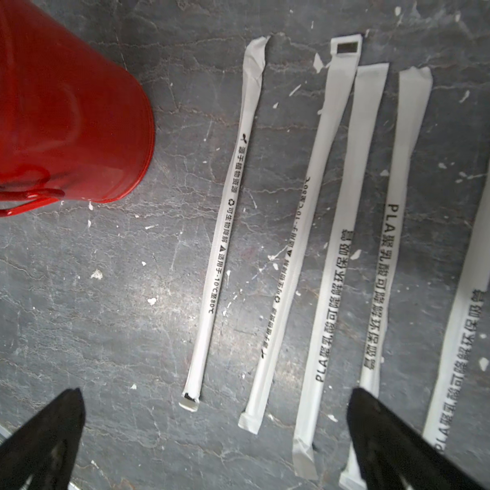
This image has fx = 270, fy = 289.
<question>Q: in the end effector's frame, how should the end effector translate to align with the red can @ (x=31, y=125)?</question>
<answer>left: 77 mm / up: 79 mm</answer>
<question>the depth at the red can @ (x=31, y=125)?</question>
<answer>111 mm</answer>
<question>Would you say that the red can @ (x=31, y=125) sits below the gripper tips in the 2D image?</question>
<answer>no</answer>
